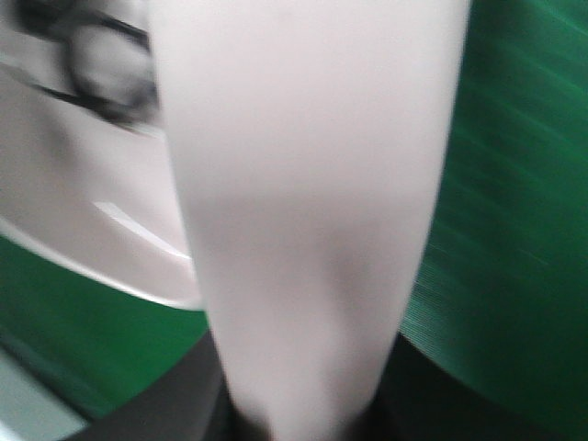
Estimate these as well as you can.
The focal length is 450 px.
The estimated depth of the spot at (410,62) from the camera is 6.5 centimetres.
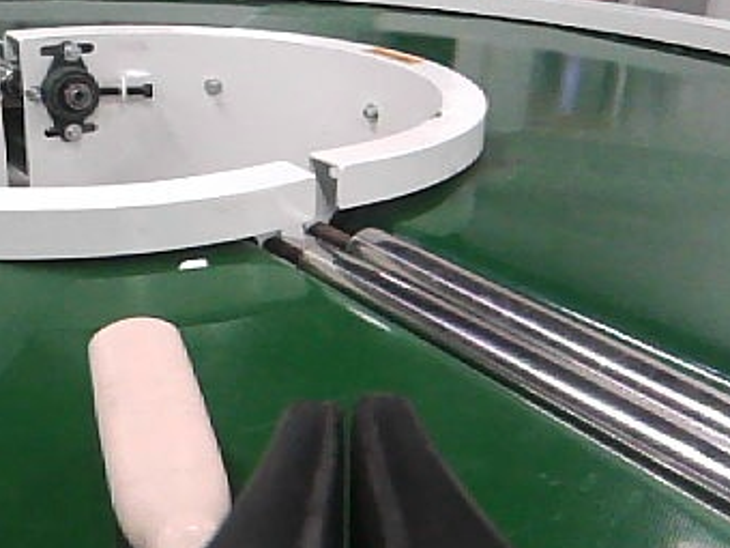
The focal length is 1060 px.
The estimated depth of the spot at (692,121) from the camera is 103.9 centimetres.
